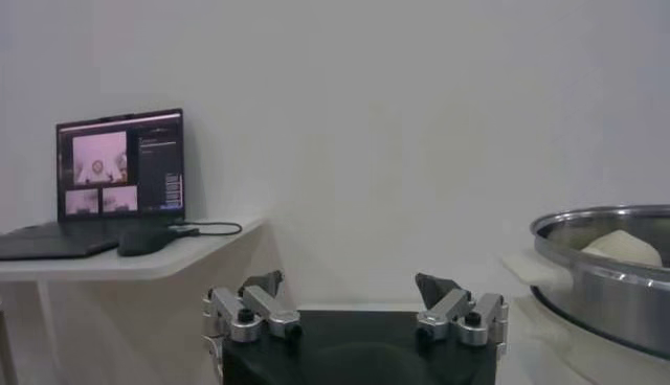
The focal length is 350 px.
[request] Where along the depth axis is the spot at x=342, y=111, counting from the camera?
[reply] 72.5 centimeters
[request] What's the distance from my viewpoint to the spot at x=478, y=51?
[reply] 66.2 centimeters
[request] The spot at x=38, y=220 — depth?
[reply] 91.1 centimeters
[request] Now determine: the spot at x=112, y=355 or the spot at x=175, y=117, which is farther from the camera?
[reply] the spot at x=112, y=355
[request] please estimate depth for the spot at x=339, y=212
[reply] 74.9 centimeters
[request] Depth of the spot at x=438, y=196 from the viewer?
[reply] 70.4 centimeters
